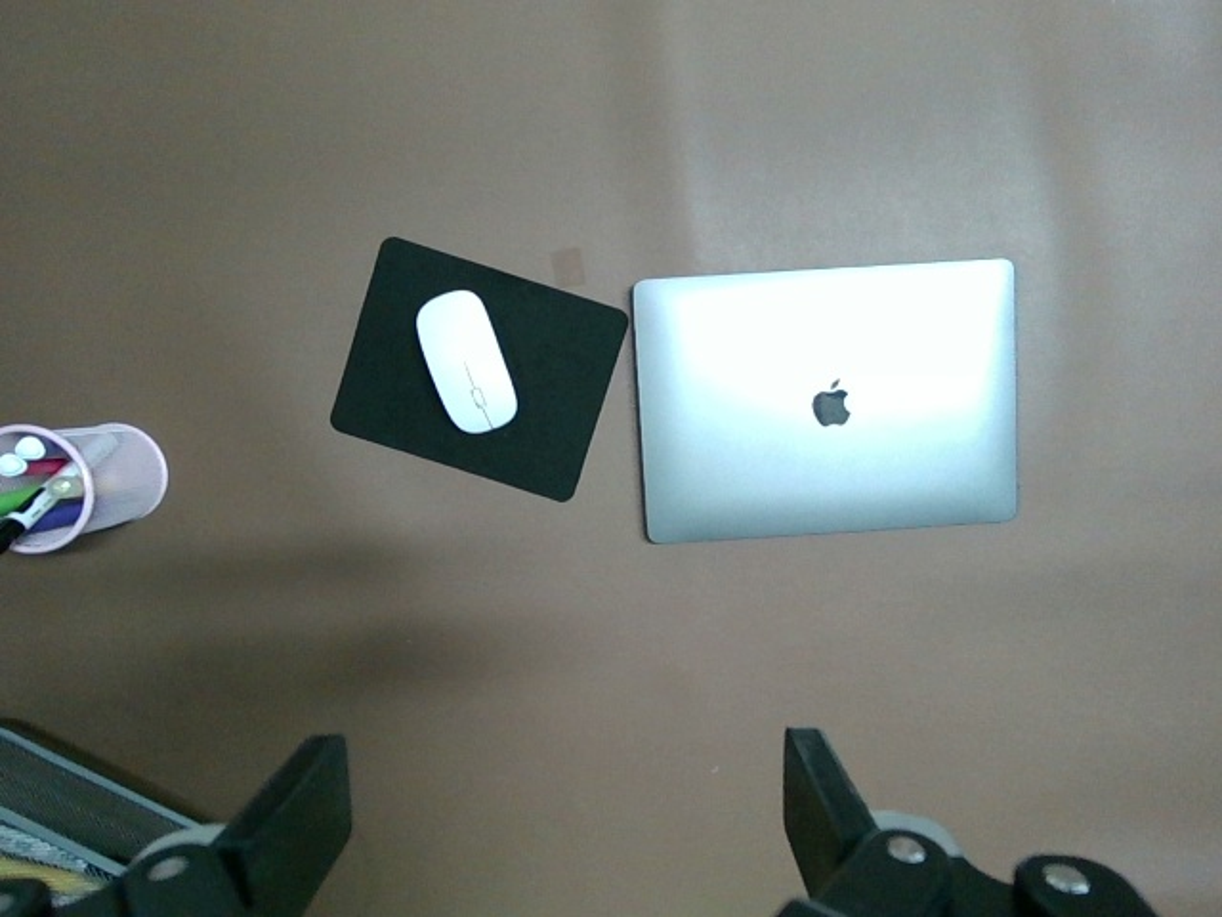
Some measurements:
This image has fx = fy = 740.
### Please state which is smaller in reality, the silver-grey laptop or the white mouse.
The white mouse

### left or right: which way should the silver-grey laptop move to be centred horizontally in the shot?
Left

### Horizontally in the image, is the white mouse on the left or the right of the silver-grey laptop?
Left

